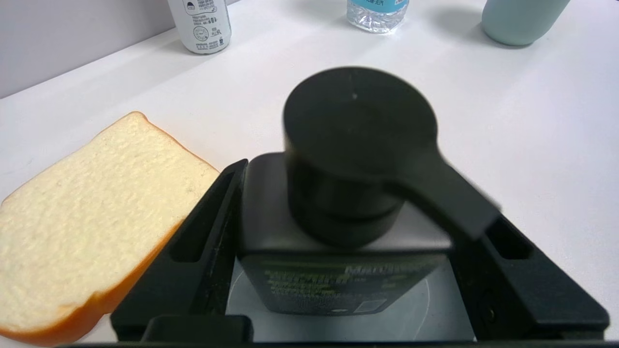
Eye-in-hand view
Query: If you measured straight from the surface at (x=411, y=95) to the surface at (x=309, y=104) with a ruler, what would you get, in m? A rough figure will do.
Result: 0.02
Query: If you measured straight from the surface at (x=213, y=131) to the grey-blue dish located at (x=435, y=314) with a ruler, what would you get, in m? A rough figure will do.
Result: 0.20
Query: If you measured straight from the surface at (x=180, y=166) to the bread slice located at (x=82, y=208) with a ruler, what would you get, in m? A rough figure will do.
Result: 0.06
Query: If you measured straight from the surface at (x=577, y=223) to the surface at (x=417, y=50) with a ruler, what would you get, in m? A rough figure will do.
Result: 0.20
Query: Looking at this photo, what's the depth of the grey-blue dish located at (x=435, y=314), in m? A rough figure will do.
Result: 0.16
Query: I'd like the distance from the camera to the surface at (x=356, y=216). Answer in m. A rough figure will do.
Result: 0.07
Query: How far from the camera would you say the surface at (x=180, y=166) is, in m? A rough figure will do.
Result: 0.20
